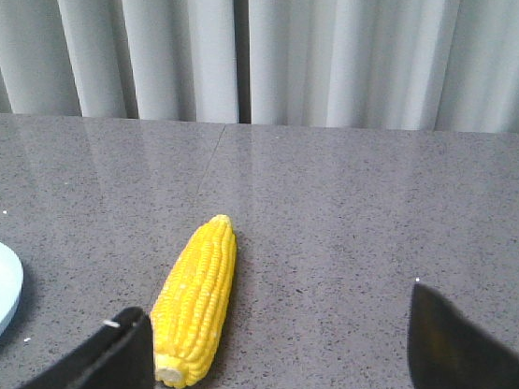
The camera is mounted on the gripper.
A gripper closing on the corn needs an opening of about 4.9 cm.
